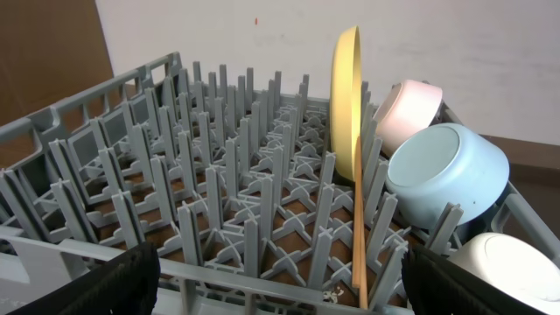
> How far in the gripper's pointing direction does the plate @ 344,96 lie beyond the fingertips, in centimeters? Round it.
20
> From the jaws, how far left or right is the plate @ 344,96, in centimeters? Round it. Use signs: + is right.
+6
